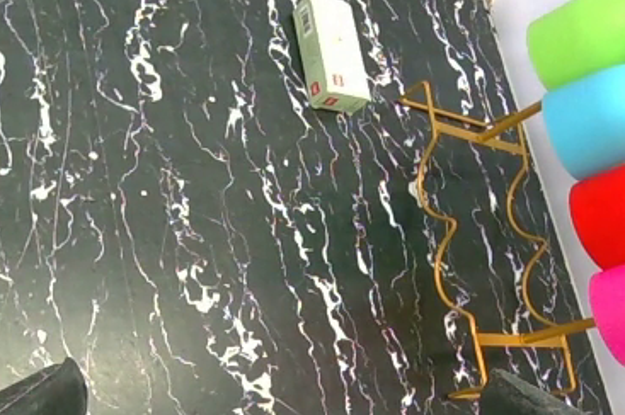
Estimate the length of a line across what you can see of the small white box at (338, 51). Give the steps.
Real size ≈ 6.2 cm
Opposite edges: (301, 58), (360, 48)
Size in the image = √((360 - 301)² + (58 - 48)²) = 60 px
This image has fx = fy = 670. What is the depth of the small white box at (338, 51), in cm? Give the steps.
Distance from the camera = focal length × real size / size in the image = 670 × 6.2 / 60 = 69.2 cm
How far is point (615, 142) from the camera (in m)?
0.524
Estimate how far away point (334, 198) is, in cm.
65.9
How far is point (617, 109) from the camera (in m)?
0.516
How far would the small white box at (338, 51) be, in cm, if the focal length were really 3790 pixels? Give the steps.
Distance from the camera = focal length × real size / size in the image = 3790 × 6.2 / 60 = 391.6 cm
